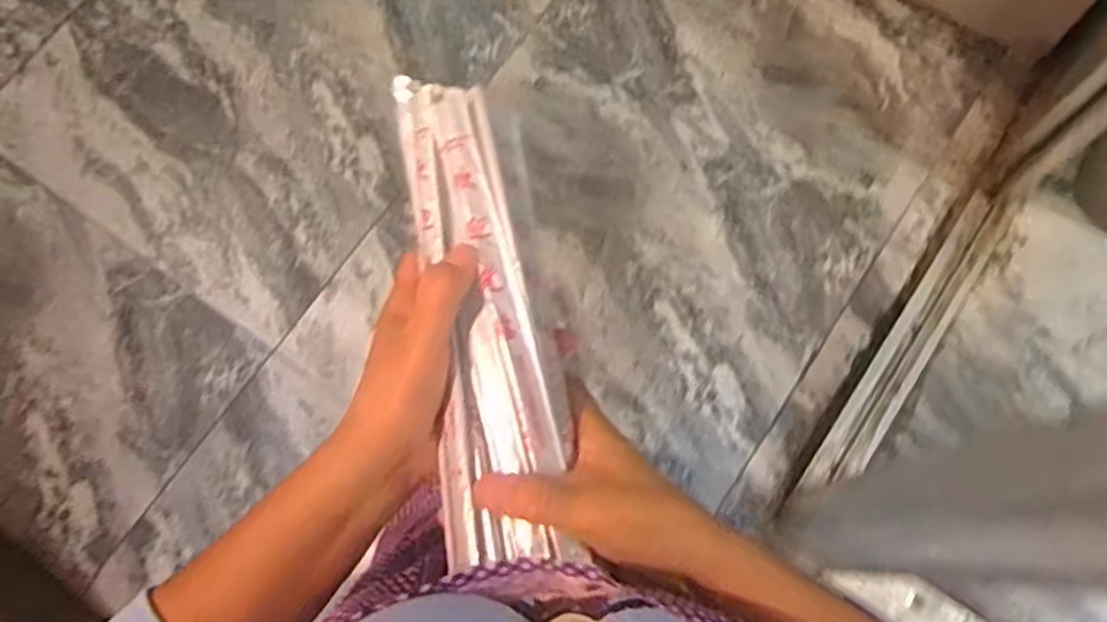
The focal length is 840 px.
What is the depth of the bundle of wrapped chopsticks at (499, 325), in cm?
42.9
